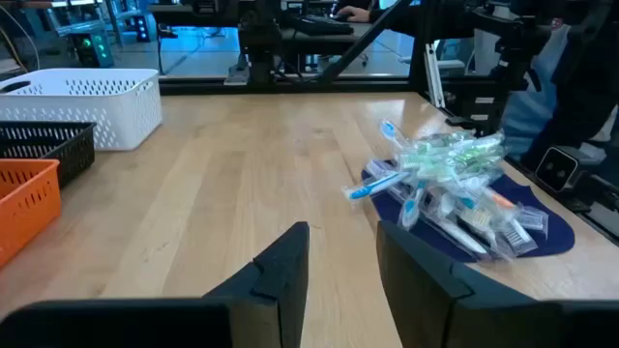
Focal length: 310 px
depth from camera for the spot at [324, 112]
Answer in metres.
about 0.606 m
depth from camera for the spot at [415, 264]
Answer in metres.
about 0.074 m
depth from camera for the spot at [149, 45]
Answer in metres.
about 4.969 m
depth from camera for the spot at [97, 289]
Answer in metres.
about 0.249 m
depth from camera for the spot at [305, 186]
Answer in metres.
about 0.386 m
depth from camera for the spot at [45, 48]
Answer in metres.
about 3.691 m
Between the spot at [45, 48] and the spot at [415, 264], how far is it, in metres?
about 5.069 m
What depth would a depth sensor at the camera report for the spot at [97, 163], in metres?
about 0.422 m
